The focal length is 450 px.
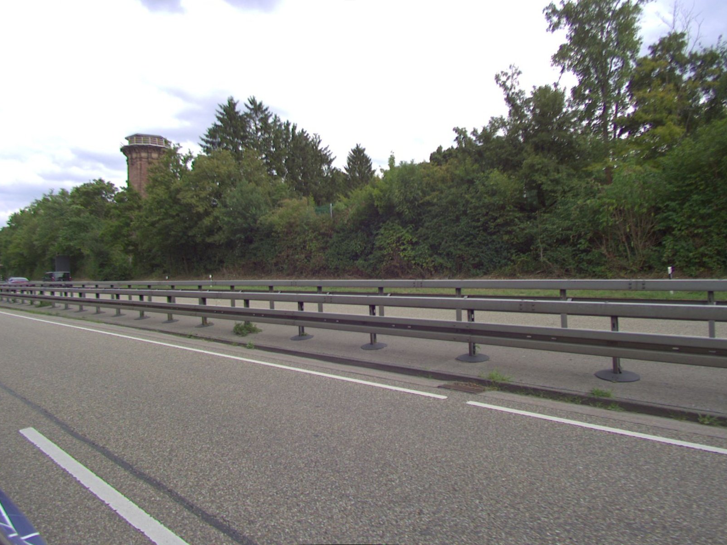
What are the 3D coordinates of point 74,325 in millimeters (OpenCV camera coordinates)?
(-9271, 1640, 14297)

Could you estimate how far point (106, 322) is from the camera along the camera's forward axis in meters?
14.5

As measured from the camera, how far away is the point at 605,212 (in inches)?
824

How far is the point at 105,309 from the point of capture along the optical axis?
1890 cm

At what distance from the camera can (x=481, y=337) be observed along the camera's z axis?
6.64 meters

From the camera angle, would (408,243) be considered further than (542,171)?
Yes

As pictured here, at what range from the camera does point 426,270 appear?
27.5 metres

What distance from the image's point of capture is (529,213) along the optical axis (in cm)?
2553

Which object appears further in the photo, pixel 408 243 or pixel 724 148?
pixel 408 243

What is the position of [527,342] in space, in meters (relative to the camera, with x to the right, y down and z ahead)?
(2.23, 0.93, 6.23)

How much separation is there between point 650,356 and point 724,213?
17.1m

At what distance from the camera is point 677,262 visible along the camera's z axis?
19842 mm

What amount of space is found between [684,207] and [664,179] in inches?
58.0

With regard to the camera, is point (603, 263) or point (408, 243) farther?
point (408, 243)

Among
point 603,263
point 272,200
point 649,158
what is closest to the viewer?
point 603,263

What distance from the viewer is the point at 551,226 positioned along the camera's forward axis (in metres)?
22.8

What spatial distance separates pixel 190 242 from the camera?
1747 inches

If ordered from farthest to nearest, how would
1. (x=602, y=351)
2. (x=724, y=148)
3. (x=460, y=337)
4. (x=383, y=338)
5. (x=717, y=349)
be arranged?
(x=724, y=148) → (x=383, y=338) → (x=460, y=337) → (x=602, y=351) → (x=717, y=349)

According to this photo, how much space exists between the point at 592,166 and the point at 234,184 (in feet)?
106

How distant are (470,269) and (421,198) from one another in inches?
230

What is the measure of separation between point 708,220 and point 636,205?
2758mm

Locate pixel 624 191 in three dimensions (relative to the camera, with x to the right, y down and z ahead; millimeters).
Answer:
(11705, -3519, 20632)

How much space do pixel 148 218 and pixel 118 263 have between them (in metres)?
28.1
